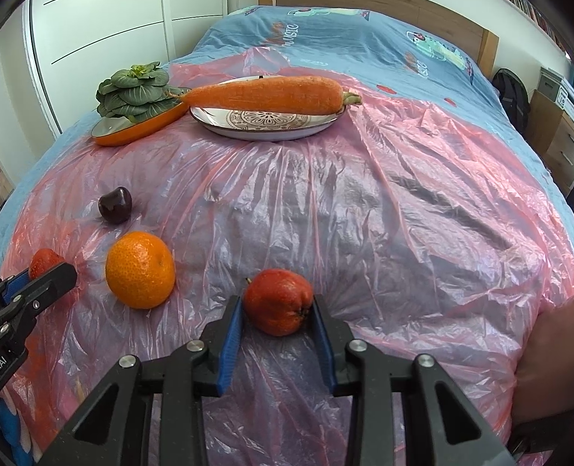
<question>distance from camera to the pink plastic sheet at [396, 200] (millimeters)? Leave out the unit.</question>
<answer>155</answer>
<question>Estimate the camera's range to the point at [335, 237]. [millimeters] Leave out the unit.</question>
<answer>137</answer>
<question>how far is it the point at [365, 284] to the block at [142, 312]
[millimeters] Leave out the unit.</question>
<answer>No block in this image</answer>
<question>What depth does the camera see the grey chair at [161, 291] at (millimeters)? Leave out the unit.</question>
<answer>No grey chair in this image</answer>
<question>From this vantage point, how far off is the point at [440, 290] (millimeters)? Leave out the unit.</question>
<answer>114</answer>
<question>For this image, determine the depth of the carrot at [264, 95]. [millimeters] Leave out the unit.</question>
<answer>221</answer>
